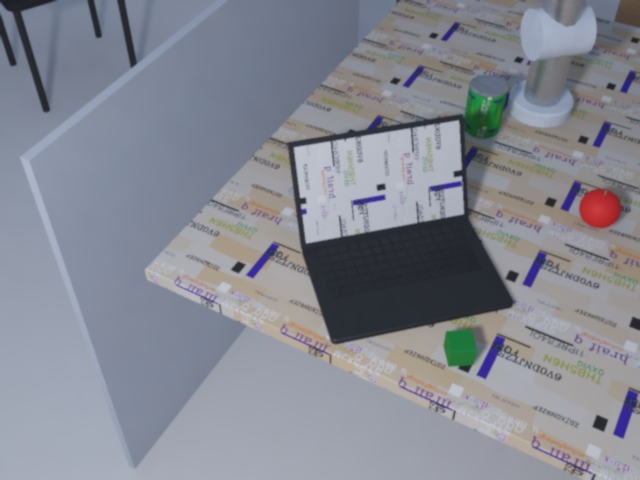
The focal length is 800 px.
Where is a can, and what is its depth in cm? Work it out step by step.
Location: (485, 106)
Opposite edges: (478, 138), (490, 75)
Span in pixels = √((490 − 478)² + (138 − 75)²) = 64 px
True span ≈ 12.5 cm
Distance from the camera = focal length × true span / span in pixels = 800 × 12.5 / 64 = 156.2 cm
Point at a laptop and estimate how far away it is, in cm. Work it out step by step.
Location: (391, 229)
Opposite edges: (376, 128), (418, 326)
Span in pixels = √((418 − 376)² + (326 − 128)²) = 202 px
True span ≈ 34.0 cm
Distance from the camera = focal length × true span / span in pixels = 800 × 34.0 / 202 = 134.7 cm
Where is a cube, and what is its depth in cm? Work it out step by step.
Location: (460, 348)
Opposite edges: (458, 330), (461, 365)
Span in pixels = √((461 − 458)² + (365 − 330)²) = 35 px
True span ≈ 5.3 cm
Distance from the camera = focal length × true span / span in pixels = 800 × 5.3 / 35 = 121.1 cm
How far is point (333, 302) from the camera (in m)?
1.311
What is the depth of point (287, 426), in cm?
215.2
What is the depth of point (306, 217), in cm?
137.7
